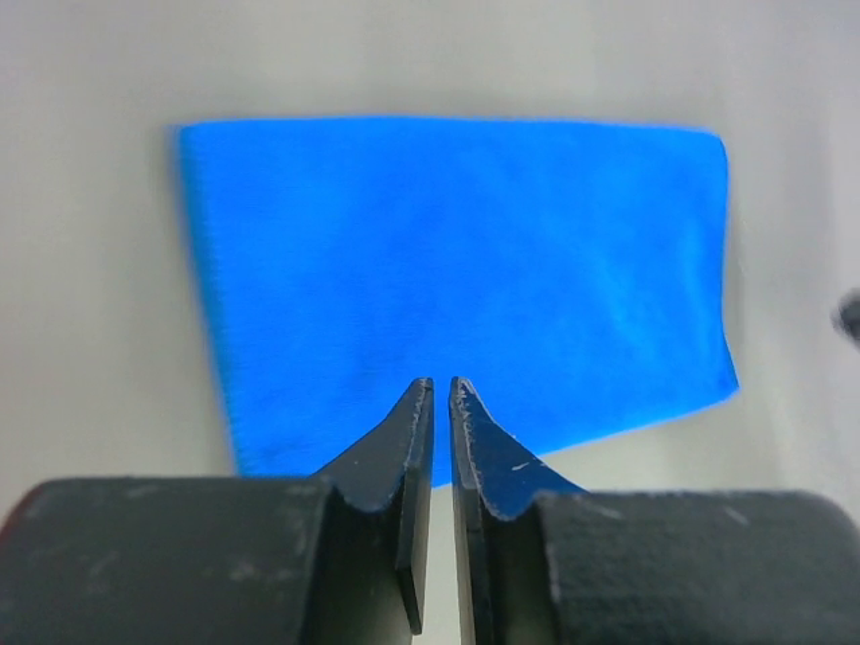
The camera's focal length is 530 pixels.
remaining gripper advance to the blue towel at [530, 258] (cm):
12.0
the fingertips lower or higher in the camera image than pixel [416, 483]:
higher
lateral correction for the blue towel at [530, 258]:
right
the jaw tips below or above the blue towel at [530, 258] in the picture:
below
